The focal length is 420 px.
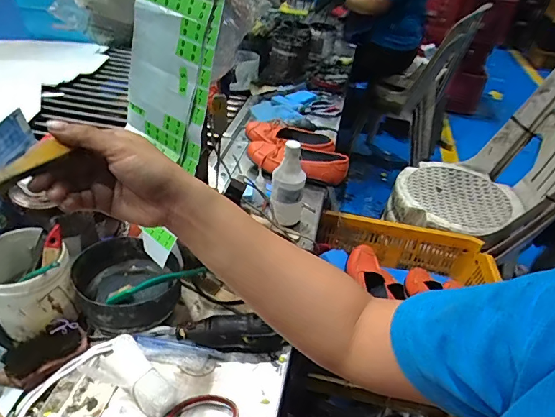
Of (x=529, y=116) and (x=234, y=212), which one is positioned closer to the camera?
(x=234, y=212)

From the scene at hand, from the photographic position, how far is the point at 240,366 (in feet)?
2.065

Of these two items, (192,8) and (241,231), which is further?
(192,8)

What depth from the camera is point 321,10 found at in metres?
2.178

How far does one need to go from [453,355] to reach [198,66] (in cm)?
36.1

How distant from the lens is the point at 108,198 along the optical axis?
33.7 cm

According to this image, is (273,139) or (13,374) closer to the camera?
(13,374)

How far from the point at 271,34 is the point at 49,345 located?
125.2cm

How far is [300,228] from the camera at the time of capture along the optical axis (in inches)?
35.23

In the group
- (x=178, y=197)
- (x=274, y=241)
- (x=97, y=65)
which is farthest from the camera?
(x=97, y=65)

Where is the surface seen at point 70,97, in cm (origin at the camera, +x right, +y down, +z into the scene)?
(-65.4, -35.0, 131.3)

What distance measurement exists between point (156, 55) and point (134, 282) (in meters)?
0.408

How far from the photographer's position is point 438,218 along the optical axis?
4.042 feet

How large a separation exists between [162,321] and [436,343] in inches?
19.12

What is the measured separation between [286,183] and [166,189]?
520 millimetres

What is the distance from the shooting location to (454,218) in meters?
1.290

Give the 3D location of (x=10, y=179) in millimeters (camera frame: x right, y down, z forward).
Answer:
(-180, -20, 281)

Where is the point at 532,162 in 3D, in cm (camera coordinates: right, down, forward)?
(87.1, -15.9, 142.3)

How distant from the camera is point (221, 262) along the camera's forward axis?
0.348m

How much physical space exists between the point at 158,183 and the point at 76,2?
0.245 metres

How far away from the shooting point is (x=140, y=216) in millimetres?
335

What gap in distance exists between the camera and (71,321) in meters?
0.617

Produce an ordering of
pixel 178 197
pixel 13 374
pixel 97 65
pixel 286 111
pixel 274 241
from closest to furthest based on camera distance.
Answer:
pixel 178 197 → pixel 274 241 → pixel 13 374 → pixel 286 111 → pixel 97 65
